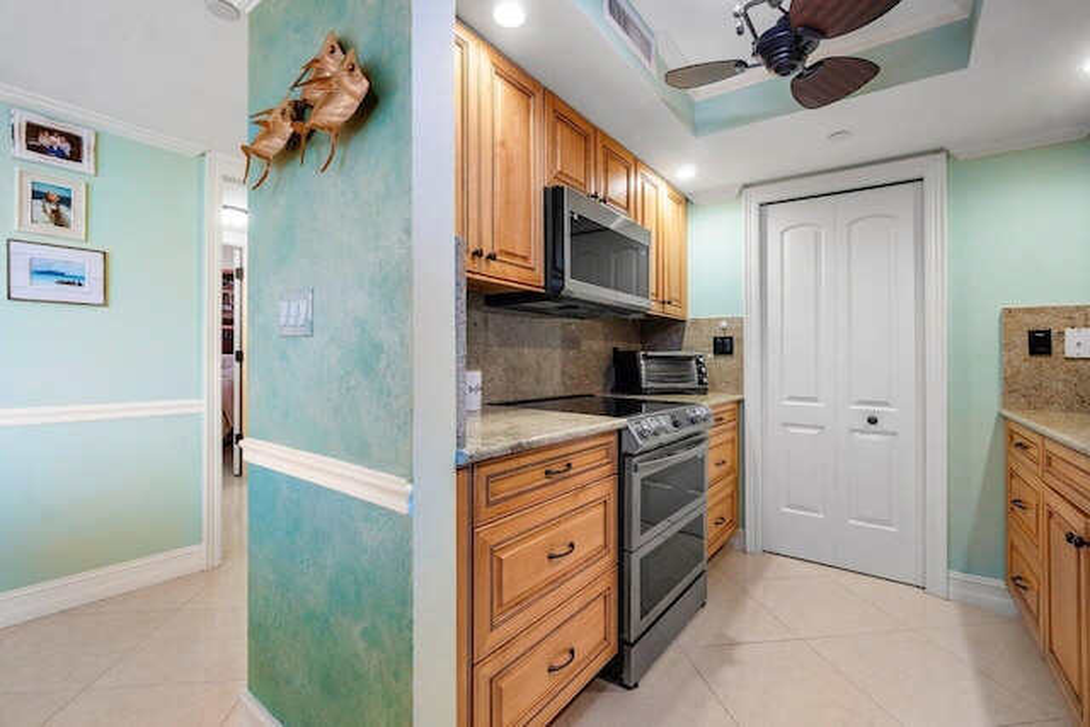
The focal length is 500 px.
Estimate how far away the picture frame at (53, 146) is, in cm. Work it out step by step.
Endpoints: (12, 132), (96, 153)
Physical span ≈ 39.4 cm
Span in the image = sqrt((96 - 12)^2 + (153 - 132)^2) = 87 px
Distance = focal length * physical span / span in the image = 500 * 39.4 / 87 = 226.4 cm
